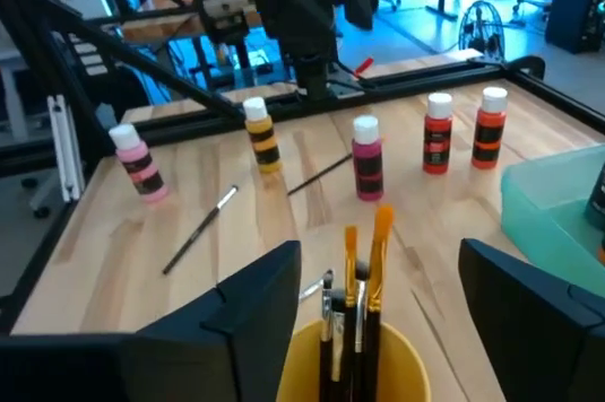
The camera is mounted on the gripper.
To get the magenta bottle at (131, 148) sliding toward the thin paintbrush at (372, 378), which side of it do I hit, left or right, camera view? Left.
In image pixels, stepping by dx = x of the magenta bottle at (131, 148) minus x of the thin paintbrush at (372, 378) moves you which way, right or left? Left.
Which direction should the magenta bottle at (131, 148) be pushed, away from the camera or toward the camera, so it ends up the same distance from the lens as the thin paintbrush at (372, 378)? Toward the camera.
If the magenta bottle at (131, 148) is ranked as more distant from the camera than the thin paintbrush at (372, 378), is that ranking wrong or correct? Correct.
